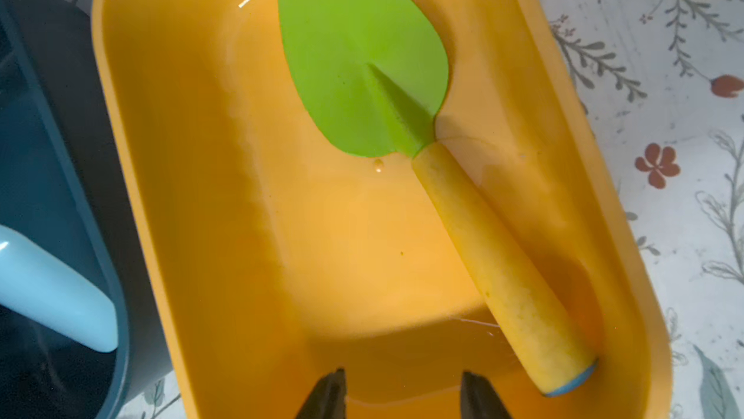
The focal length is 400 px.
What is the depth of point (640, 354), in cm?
11.5
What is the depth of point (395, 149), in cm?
19.3
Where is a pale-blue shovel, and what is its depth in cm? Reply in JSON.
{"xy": [23, 278], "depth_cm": 18.8}
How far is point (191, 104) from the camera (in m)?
0.195
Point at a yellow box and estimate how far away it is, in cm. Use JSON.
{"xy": [178, 192], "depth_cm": 17.3}
